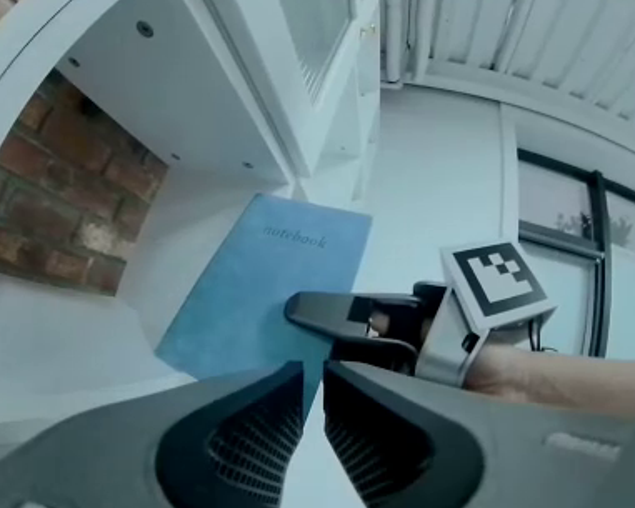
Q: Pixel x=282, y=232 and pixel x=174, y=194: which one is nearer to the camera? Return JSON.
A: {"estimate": "pixel x=282, y=232"}
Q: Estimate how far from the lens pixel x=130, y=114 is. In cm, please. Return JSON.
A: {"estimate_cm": 23.3}
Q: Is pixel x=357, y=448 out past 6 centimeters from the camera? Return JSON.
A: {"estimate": true}
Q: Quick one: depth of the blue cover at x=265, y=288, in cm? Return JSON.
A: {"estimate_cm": 23.0}
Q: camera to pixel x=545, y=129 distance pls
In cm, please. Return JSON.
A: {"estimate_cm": 131.4}
